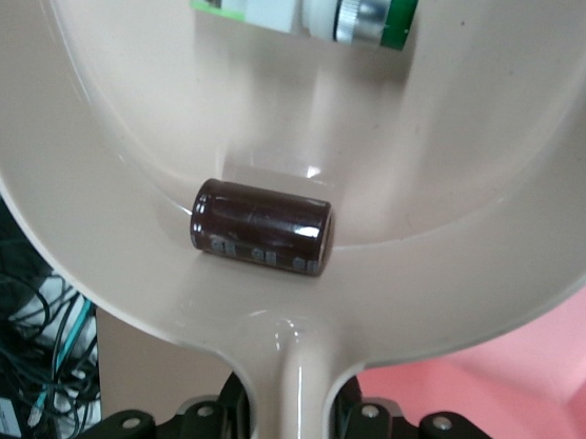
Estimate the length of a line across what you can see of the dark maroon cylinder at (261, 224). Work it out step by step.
Actual size ≈ 3.1 cm
Opposite edges: (253, 262), (269, 190)
Size in pixels = sqrt((269 - 253)^2 + (262 - 190)^2) = 74 px
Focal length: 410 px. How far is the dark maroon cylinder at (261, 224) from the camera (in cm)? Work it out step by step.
Distance from the camera = focal length * actual size / size in pixels = 410 * 3.1 / 74 = 17.2 cm
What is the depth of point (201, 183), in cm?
18.8
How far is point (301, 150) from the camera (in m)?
0.182
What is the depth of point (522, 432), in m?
0.384
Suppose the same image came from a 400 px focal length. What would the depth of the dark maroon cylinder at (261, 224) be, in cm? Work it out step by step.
Distance from the camera = focal length * actual size / size in pixels = 400 * 3.1 / 74 = 16.8 cm
